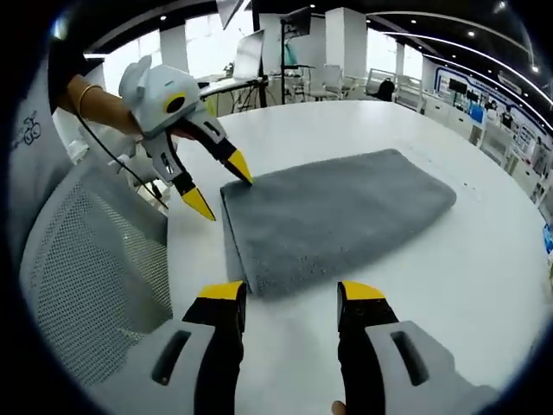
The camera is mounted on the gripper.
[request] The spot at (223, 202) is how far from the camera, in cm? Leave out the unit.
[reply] 25.5
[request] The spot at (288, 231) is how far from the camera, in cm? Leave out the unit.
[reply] 20.2
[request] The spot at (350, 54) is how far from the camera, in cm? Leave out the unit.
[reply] 300.1
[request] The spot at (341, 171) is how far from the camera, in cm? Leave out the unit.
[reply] 27.9
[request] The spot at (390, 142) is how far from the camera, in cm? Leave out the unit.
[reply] 41.9
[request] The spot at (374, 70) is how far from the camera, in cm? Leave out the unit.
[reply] 214.0
